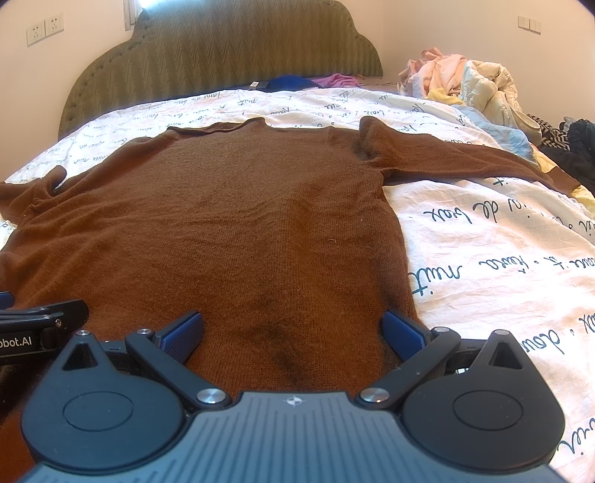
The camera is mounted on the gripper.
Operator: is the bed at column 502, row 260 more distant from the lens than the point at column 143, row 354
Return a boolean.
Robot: True
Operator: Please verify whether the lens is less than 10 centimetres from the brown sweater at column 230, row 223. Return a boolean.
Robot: False
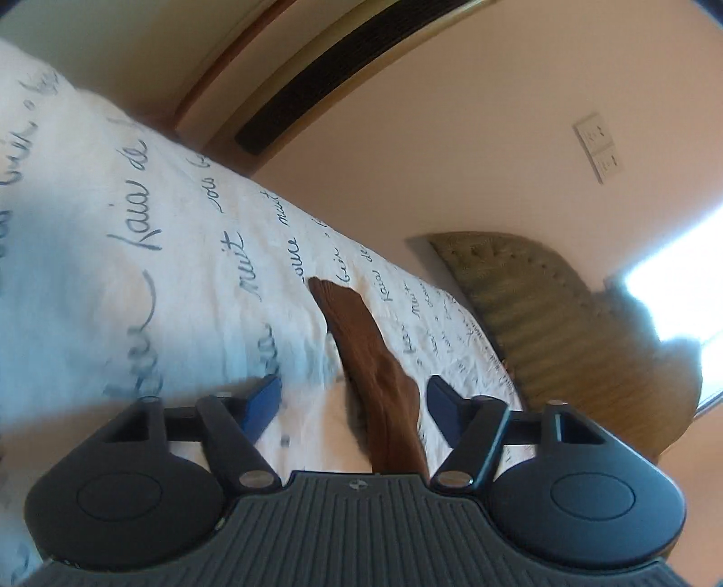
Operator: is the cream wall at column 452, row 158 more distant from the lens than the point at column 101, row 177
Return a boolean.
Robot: True
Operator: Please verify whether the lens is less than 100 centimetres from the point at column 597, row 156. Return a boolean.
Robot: True
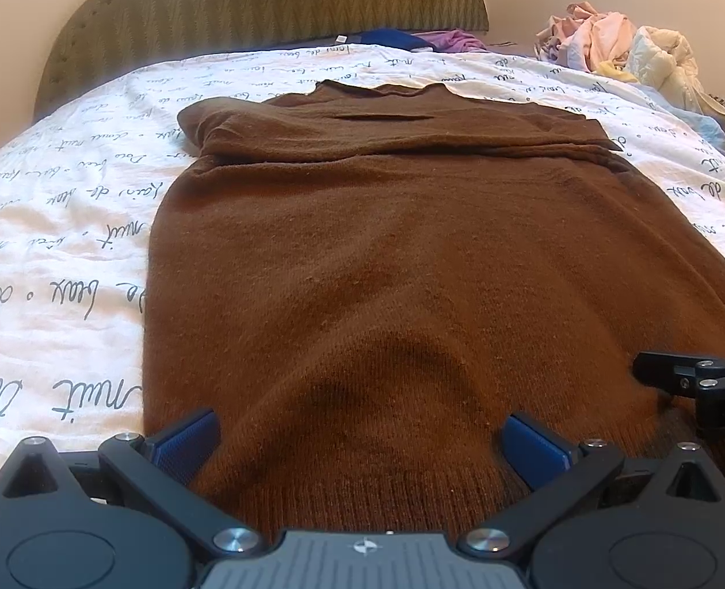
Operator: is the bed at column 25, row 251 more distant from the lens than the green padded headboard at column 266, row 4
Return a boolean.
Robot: False
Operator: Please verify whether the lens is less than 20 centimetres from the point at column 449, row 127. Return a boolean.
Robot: False
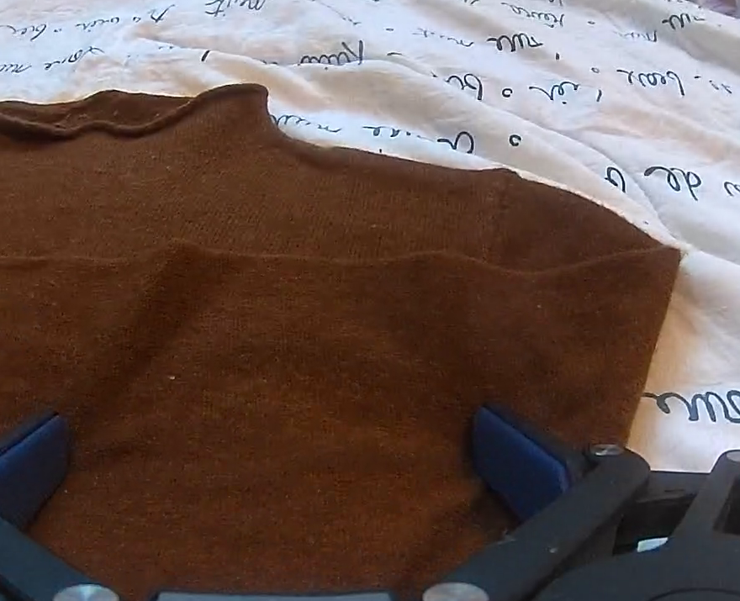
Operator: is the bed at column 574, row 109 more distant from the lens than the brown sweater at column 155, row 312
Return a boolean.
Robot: True
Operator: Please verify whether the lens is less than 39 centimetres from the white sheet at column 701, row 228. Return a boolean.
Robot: True
